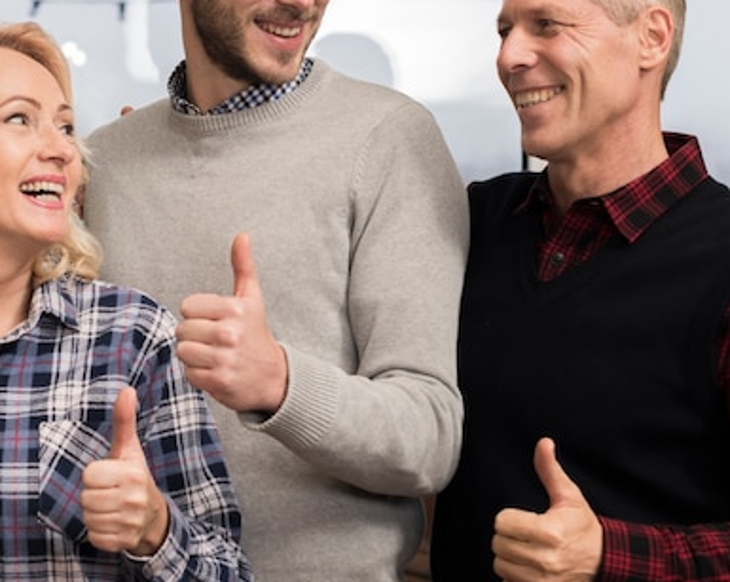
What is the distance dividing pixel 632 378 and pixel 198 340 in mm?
524

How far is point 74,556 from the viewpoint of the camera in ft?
5.03

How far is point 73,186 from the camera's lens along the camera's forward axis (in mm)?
1662

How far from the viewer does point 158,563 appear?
1462 millimetres

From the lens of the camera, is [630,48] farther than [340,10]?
No

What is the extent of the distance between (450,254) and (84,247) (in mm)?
469

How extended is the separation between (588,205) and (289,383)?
0.49 m

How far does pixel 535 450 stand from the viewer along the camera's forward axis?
5.29ft

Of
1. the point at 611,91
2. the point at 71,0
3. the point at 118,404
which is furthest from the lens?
the point at 71,0

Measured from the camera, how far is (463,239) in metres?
1.81

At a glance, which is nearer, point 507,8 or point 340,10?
point 507,8

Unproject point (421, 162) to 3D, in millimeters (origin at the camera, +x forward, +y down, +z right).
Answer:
(1765, -167, 74)

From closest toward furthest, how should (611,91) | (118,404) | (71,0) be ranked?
(118,404), (611,91), (71,0)

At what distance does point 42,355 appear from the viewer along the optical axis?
1.60 metres

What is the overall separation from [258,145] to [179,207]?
133mm

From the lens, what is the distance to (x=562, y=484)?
1504 mm

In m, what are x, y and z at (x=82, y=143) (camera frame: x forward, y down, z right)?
(1.81, -0.20, -0.38)

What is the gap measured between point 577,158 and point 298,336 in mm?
420

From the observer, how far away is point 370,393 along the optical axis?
1.53 metres

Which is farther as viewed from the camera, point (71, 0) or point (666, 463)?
point (71, 0)

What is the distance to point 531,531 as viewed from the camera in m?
1.46

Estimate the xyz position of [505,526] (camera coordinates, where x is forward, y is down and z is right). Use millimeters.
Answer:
(1485, 254, 151)

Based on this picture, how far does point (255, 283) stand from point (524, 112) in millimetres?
481
